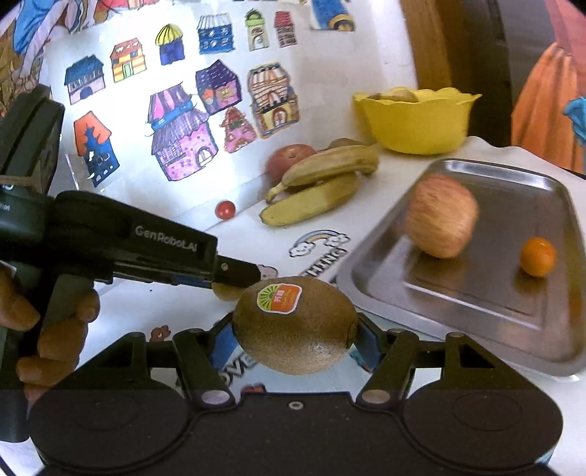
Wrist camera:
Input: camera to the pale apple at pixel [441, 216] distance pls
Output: 17.8 cm
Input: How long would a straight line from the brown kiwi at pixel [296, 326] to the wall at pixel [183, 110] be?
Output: 29.3 cm
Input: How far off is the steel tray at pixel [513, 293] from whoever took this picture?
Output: 16.1 cm
